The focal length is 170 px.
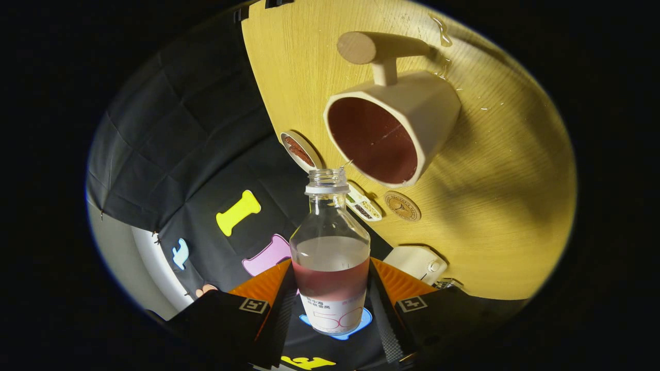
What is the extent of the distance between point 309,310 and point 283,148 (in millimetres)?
978

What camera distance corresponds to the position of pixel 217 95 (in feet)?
1.859

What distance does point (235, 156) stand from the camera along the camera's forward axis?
3.130 feet

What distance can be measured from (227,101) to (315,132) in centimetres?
69.8

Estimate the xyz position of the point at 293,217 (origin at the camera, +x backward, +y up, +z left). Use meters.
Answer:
(-0.783, -0.137, 0.197)

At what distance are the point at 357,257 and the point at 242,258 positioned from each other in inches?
33.89

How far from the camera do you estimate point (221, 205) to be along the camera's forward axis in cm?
83.8

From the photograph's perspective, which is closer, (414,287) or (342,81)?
(414,287)

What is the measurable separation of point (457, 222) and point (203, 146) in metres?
1.170

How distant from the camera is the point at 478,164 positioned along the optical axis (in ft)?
0.411

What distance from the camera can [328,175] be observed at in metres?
0.113

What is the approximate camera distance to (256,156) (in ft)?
3.087

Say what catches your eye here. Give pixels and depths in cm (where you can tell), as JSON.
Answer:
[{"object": "cup", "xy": [394, 125]}, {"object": "wooden table", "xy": [505, 205]}, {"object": "round coaster", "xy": [401, 205], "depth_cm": 34.8}, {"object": "uncapped bottle", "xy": [330, 257], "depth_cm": 10.2}]

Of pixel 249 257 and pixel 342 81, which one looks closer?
pixel 342 81

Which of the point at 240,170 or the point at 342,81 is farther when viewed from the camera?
the point at 240,170

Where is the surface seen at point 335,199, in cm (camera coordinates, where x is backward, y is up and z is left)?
(-11.4, -0.6, 0.0)

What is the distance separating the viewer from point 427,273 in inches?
12.91

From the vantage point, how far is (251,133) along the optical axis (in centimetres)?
91.2
